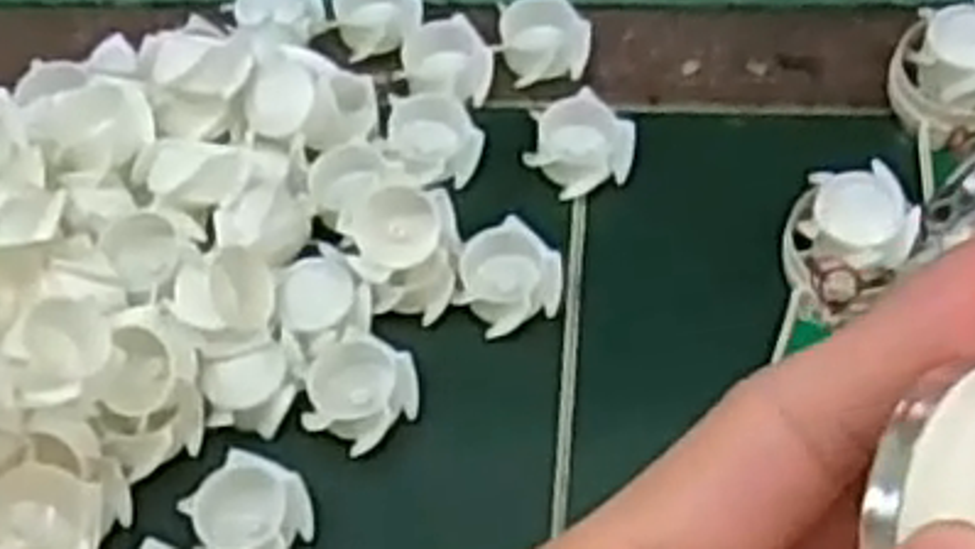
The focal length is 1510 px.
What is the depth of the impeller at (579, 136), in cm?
46.6
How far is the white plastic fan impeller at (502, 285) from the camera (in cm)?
44.0
